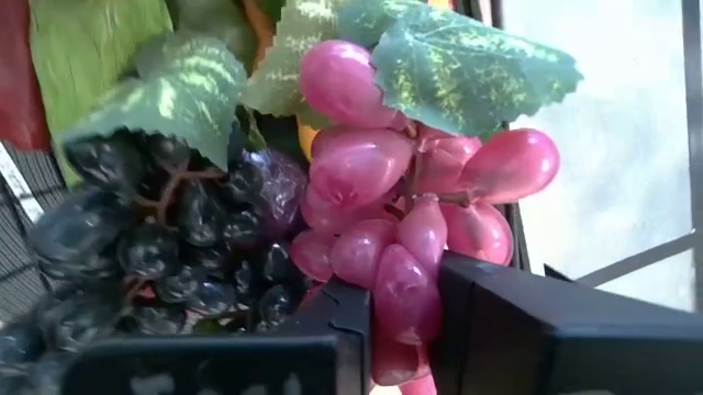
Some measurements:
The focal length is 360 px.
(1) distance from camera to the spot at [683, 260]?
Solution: The spot at [683, 260] lies at roughly 4.9 feet from the camera.
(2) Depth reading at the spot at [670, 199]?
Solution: The photo places the spot at [670, 199] at a depth of 4.6 feet.
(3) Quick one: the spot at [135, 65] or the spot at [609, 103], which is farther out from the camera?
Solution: Between the spot at [135, 65] and the spot at [609, 103], the one that lies farther from the camera is the spot at [609, 103].
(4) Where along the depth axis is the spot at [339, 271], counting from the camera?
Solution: Seen from the camera, the spot at [339, 271] lies at a depth of 0.3 feet.
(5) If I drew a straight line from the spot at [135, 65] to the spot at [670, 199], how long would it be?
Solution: The distance from the spot at [135, 65] to the spot at [670, 199] is 6.0 feet.
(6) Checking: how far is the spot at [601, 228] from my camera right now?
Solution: The spot at [601, 228] appears at a camera distance of 4.5 feet.
